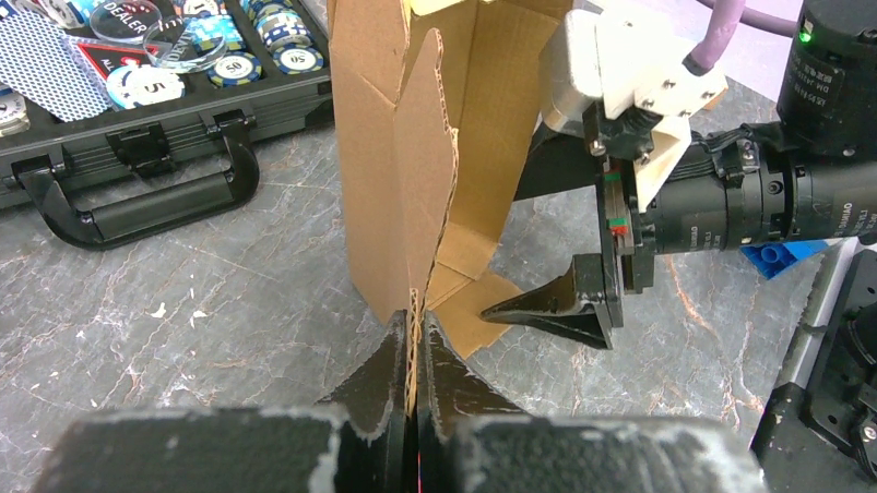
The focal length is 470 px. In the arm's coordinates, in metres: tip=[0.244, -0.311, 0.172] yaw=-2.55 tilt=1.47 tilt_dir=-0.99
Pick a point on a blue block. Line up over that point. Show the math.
Blue block: at (772, 256)
Where the gripper would land: (415, 322)
Offset right in the image ≈ 0.308 m
Offset up in the image ≈ 0.147 m
Image right, in the arm's axes = (cos(yaw), sin(yaw)) = (cos(-2.55), sin(-2.55)) = (-0.830, -0.558)
Image up, in the arm's axes = (-sin(yaw), cos(yaw)) = (0.558, -0.830)
Move = offset right × image right + offset up × image up = 0.308 × (-0.830, -0.558) + 0.147 × (0.558, -0.830) = (-0.174, -0.294) m
Target = tip + move = (0.244, -0.311) + (-0.174, -0.294) = (0.070, -0.605) m
Distance to move = √((-0.174)² + (-0.294)²) = 0.342 m
Lined up before the move (within 0.02 m)? 0.342 ≥ 0.02, so no
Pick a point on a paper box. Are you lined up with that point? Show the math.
Paper box: at (460, 46)
Where the gripper would land: (415, 322)
Offset right in the image ≈ 0.025 m
Offset up in the image ≈ 0.165 m
Image right, in the arm's axes = (cos(yaw), sin(yaw)) = (cos(-2.55), sin(-2.55)) = (-0.830, -0.558)
Image up, in the arm's axes = (-sin(yaw), cos(yaw)) = (0.558, -0.830)
Move = offset right × image right + offset up × image up = 0.025 × (-0.830, -0.558) + 0.165 × (0.558, -0.830) = (0.071, -0.151) m
Target = tip + move = (0.244, -0.311) + (0.071, -0.151) = (0.315, -0.462) m
Distance to move = √(0.071² + (-0.151)²) = 0.167 m
Lined up (within 0.02 m)? 0.167 ≥ 0.02, so no
